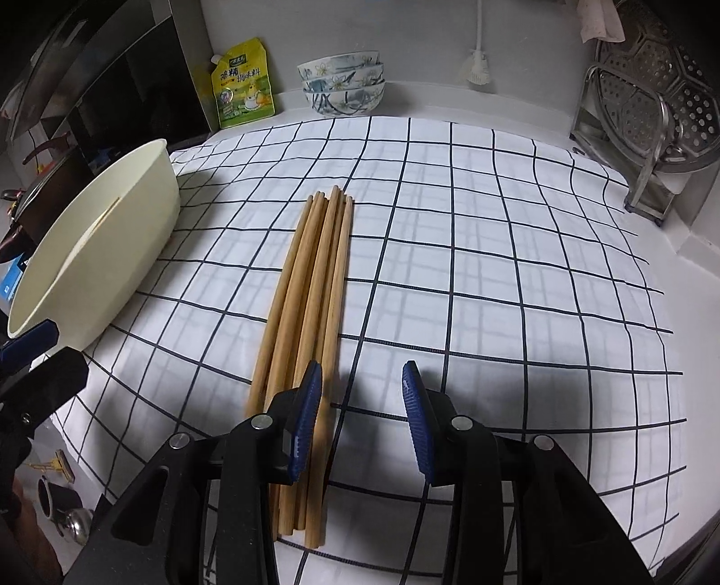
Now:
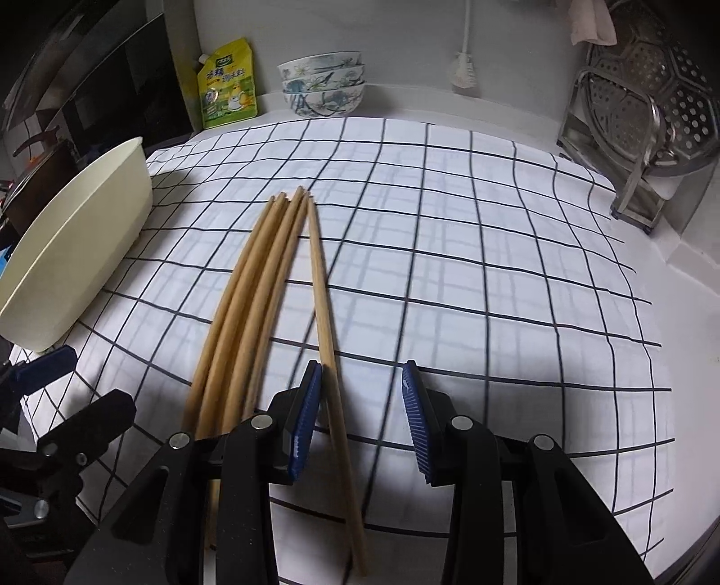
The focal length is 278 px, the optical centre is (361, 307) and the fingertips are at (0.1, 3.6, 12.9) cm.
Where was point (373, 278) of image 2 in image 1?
[418, 274]
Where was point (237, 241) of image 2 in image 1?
[280, 240]
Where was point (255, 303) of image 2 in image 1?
[310, 300]
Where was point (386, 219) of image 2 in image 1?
[424, 218]
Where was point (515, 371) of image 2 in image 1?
[548, 356]
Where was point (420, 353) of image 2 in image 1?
[466, 341]
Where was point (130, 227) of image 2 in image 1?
[163, 227]
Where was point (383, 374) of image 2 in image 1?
[436, 362]
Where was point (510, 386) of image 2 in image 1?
[543, 369]
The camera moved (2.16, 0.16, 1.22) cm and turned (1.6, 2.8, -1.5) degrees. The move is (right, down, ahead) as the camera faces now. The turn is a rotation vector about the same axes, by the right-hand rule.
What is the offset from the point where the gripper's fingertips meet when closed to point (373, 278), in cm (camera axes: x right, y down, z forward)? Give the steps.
Match in image 1: (418, 274)
Lens distortion: small
Corrected for the turn = (418, 274) rotated by (-1.6, -2.8, 1.5) degrees = (405, 283)
Shift in x = 405 − 373 = 32 px
Pixels from centre = 405 − 361 = 44 px
Depth = (focal length × move right − pixels from centre × move ahead) ÷ shift = (278 × 2.16 − 44 × 1.22) ÷ 32 = (600.48 − 53.68) ÷ 32 = 546.8 ÷ 32 = 17.1 cm
Right of the camera = (x − centre x) × depth ÷ focal length = (373 − 361) × 17.1 ÷ 278 = 0.7 cm
Down from the camera = (y − centre y) × depth ÷ focal length = (278 − 307) × 17.1 ÷ 278 = -1.8 cm
Offset = (right, down, depth) − fingertips = (0.7, -1.8, 17.1) − (0.1, 3.6, 12.9) = (0.6, -5.4, 4.2) cm
If I closed now, would that point be between the fingertips? no
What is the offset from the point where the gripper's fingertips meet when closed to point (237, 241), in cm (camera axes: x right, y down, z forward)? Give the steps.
Match in image 1: (280, 240)
Lens distortion: too large to triangulate
Estimated depth ≈ 18.8 cm
Right of the camera ≈ -9.2 cm
Down from the camera ≈ -4.9 cm
Offset = (right, down, depth) − fingertips = (-9.2, -4.9, 18.8) − (0.1, 3.6, 12.9) = (-9.3, -8.5, 5.9) cm
If I closed now, would that point be between the fingertips? no
